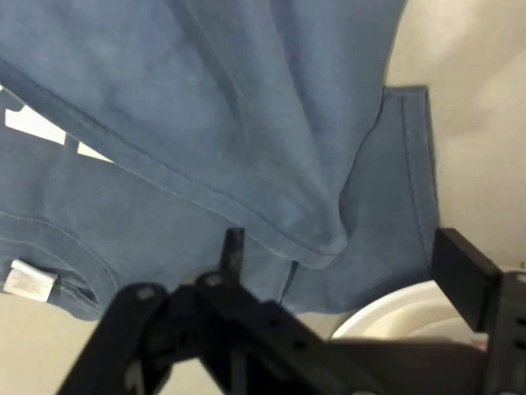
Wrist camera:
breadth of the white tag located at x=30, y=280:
3.5 centimeters
